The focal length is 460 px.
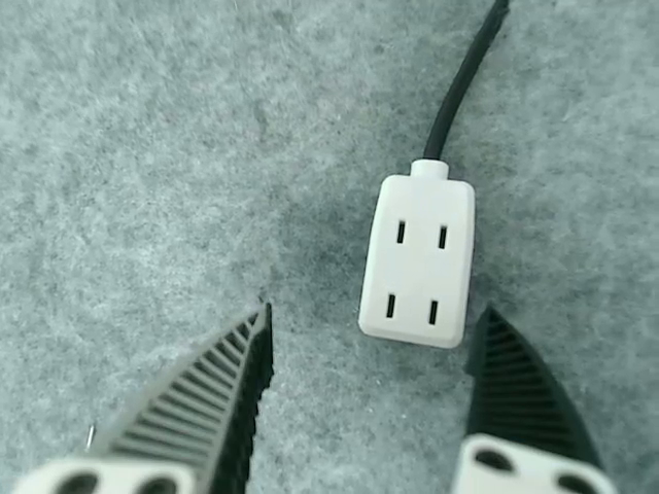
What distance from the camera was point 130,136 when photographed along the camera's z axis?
0.178 m

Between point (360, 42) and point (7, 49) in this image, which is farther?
point (7, 49)

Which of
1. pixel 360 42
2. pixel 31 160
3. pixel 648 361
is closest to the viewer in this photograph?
pixel 648 361

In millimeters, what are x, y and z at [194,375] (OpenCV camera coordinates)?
(-28, 27, 97)

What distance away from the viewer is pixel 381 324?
13.1 centimetres

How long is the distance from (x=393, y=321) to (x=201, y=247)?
0.256ft

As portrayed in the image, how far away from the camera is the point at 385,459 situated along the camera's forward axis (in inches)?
5.98

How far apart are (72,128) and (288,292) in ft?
0.357

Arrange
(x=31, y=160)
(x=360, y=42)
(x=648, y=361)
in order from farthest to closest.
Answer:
(x=31, y=160) > (x=360, y=42) > (x=648, y=361)

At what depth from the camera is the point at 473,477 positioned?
7.1cm

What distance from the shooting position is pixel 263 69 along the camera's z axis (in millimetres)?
168

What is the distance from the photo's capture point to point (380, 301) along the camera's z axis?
0.132m

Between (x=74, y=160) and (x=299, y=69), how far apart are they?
0.095 metres

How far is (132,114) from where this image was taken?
178 millimetres

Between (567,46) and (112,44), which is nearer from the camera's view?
(567,46)

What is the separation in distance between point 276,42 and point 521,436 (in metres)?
0.147

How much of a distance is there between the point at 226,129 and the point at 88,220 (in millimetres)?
65

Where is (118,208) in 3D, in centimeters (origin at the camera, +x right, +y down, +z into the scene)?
(-7.9, -1.5, 17.7)

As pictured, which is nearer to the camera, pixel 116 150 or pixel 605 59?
pixel 605 59

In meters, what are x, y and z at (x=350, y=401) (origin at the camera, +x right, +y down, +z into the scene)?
(0.008, 0.051, 0.155)

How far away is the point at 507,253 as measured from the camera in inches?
5.83

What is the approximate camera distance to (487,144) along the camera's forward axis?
0.496 feet

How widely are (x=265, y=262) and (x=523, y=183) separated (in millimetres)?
90
